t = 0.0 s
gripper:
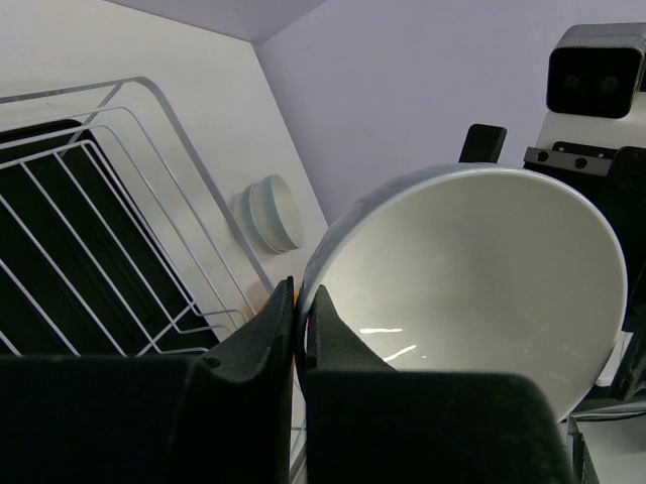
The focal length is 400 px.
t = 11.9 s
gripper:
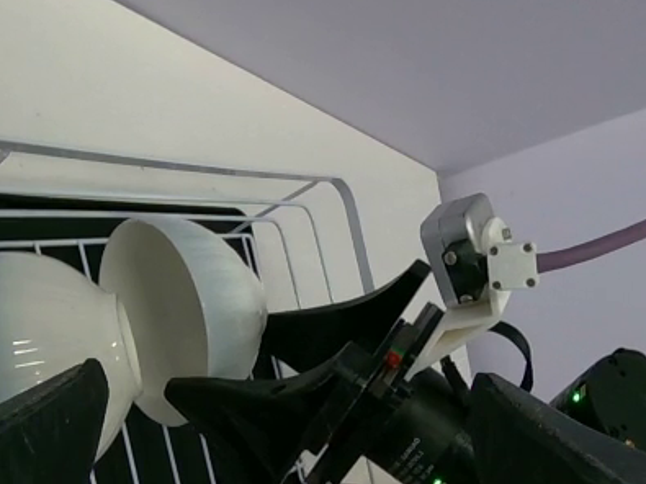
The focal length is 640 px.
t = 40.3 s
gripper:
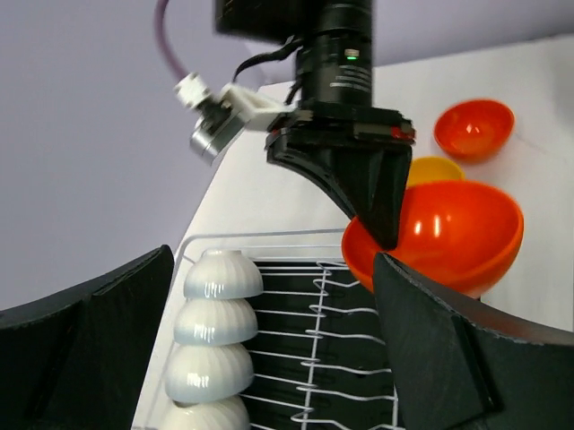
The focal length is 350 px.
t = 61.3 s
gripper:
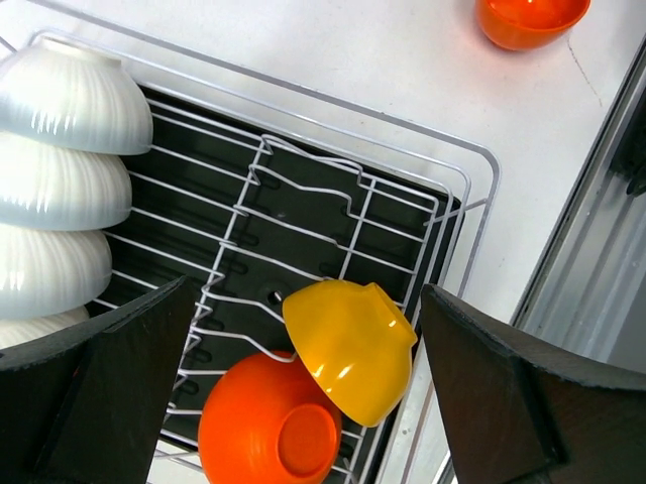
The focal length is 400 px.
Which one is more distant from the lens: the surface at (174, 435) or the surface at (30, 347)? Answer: The surface at (174, 435).
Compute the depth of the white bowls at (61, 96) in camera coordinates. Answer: Approximately 27.0 cm.
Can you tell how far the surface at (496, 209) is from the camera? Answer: Approximately 42.1 cm.
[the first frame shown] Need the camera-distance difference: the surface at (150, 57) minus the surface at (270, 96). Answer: Approximately -28.8 cm.
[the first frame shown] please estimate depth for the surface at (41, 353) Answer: Approximately 29.5 cm.
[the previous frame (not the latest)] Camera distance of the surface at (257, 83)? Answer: Approximately 98.6 cm.
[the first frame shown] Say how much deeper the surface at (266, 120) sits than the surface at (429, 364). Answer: Approximately 63.3 cm.
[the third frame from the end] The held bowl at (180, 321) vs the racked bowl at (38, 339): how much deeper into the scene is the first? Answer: Approximately 6.5 cm.
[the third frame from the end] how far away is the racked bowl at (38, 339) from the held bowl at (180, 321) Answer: Approximately 7.9 cm.
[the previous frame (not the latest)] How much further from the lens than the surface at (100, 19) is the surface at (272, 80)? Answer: Approximately 38.5 cm.
